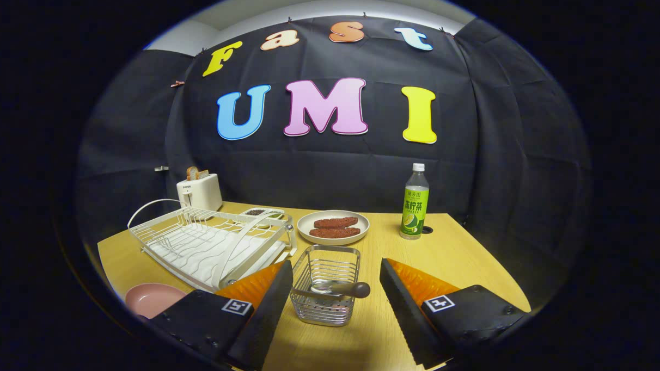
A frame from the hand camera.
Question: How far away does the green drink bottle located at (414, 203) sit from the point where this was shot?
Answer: around 384mm

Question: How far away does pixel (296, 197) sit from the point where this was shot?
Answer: around 757mm

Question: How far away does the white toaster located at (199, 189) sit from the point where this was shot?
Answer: around 506mm

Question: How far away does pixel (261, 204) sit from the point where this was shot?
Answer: around 789mm

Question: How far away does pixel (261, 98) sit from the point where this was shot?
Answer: around 700mm

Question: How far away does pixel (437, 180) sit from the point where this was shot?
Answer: around 675mm

